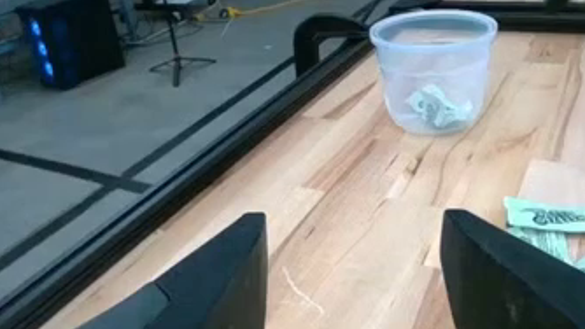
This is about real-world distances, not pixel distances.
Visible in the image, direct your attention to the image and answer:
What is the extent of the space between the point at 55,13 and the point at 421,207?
3.158 m

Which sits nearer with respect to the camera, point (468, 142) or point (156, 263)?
point (156, 263)

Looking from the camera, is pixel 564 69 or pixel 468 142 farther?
pixel 564 69

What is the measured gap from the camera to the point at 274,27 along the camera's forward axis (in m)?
3.720

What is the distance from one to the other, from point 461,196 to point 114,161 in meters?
2.101

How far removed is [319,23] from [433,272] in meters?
0.448

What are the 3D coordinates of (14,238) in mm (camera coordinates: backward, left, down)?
(-1913, 920, 246)

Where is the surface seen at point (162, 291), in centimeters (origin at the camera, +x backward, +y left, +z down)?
(-7.4, 1.7, 1.6)

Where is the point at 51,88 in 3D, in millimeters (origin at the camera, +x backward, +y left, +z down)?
(-3246, 1370, -436)

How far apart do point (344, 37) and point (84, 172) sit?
1803 mm

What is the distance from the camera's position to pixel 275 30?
3.639 meters

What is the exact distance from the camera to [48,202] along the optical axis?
2.100 metres

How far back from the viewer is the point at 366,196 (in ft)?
1.355

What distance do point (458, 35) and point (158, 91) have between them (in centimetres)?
261.8

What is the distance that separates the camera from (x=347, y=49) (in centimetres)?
67.8

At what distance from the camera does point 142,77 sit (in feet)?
10.480

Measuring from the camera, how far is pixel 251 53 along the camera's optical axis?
3.324 meters

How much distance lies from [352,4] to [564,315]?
377.5cm

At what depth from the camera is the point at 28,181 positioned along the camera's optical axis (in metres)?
2.263

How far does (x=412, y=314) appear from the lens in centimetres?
30.6

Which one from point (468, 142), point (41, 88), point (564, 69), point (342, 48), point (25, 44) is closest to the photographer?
point (468, 142)

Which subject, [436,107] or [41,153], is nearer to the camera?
[436,107]

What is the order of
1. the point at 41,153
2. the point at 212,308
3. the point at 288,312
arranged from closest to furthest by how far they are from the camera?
the point at 212,308, the point at 288,312, the point at 41,153
